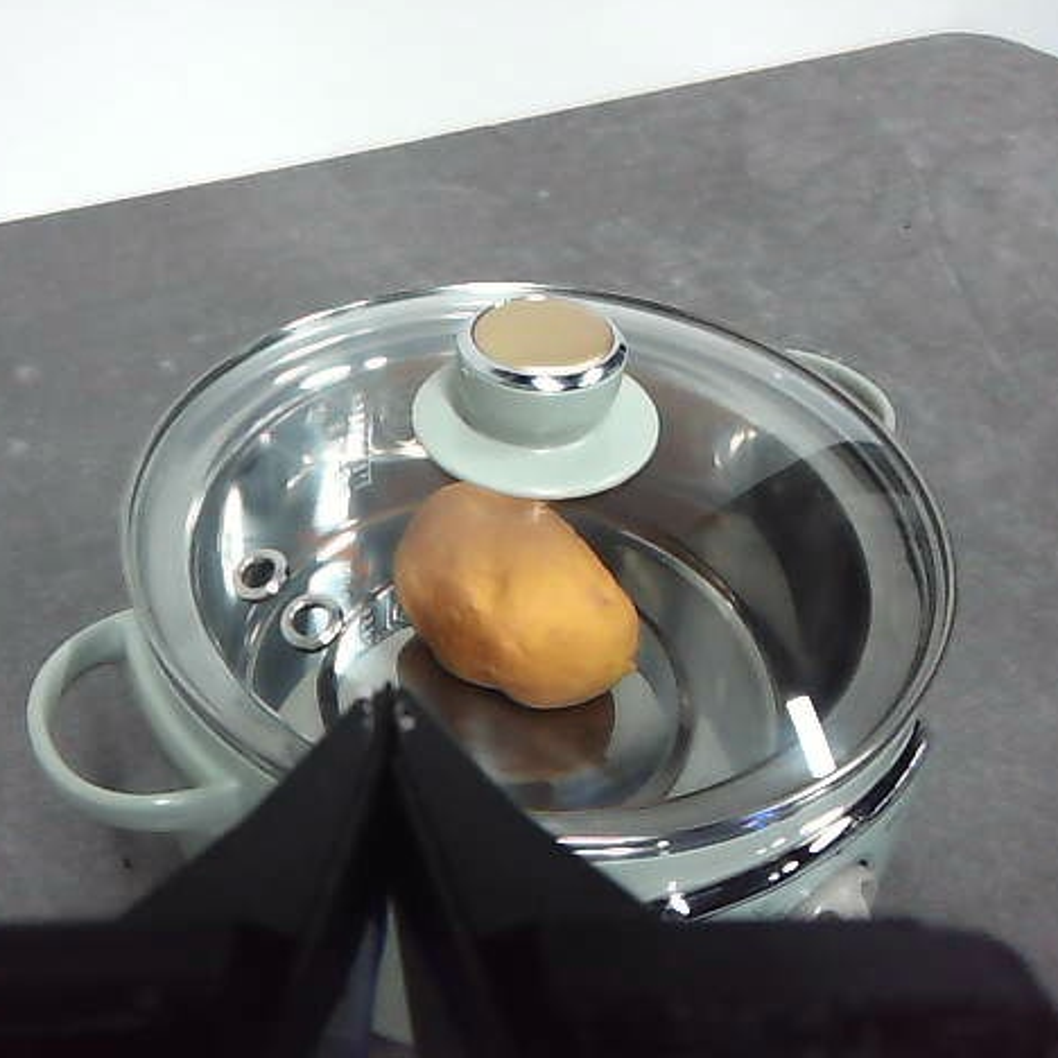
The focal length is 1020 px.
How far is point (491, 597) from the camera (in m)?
0.334
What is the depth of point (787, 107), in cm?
86.9
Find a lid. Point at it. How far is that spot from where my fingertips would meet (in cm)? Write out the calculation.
Where the fingertips would meet: at (385, 724), depth ≈ 13.3 cm
Lid: at (778, 550), depth ≈ 35.9 cm
Forward = object depth − fingertip depth = 35.9 − 13.3 = 22.6 cm
Right of the fingertips ≈ 13.7 cm
Down from the fingertips ≈ -1.5 cm
Distance = √(forward² + right² + down²) = √(22.6² + 13.7² + (-1.5)²) = 26.5 cm
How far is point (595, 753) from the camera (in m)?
0.363
